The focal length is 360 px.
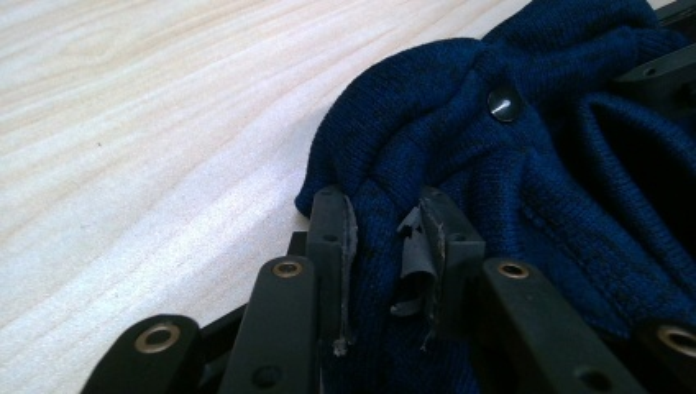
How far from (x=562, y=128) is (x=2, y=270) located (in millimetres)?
177

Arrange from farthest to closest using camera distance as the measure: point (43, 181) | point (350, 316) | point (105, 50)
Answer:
point (105, 50)
point (43, 181)
point (350, 316)

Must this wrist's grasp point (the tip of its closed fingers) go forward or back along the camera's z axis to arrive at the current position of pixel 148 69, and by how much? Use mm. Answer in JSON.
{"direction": "forward", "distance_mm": 26}

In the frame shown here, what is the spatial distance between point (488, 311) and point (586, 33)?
9.4 cm

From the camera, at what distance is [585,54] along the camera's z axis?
10.5cm

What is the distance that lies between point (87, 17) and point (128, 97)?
0.045m

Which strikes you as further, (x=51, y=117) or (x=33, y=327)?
(x=51, y=117)

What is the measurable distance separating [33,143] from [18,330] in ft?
0.204

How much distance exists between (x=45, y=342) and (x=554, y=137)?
0.538 ft

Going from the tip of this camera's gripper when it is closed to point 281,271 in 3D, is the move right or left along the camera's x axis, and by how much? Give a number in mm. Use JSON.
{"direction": "left", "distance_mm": 23}

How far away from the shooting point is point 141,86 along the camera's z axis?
0.447ft

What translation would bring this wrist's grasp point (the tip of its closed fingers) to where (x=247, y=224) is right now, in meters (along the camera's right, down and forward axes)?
(-0.044, 0.002, 0.008)

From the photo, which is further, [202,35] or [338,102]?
[202,35]

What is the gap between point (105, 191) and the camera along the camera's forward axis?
0.391ft

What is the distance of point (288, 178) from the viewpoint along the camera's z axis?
0.427 ft

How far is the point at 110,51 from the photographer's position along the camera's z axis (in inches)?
5.53

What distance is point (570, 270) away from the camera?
8.7cm

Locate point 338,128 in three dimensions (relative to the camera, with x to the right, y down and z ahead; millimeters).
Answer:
(-2, -18, 94)

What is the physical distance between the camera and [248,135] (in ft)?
0.441

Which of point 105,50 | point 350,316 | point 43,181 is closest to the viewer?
point 350,316

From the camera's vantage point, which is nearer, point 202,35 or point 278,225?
point 278,225

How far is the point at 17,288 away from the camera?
10.5cm

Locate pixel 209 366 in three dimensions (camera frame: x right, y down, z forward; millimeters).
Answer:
(-25, 30, 63)

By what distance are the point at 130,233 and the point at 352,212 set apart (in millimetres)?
77

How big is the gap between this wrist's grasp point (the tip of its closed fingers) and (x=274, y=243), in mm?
36

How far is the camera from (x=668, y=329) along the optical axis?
0.058 m

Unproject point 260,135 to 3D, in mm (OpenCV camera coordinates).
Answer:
(-33, -23, 135)
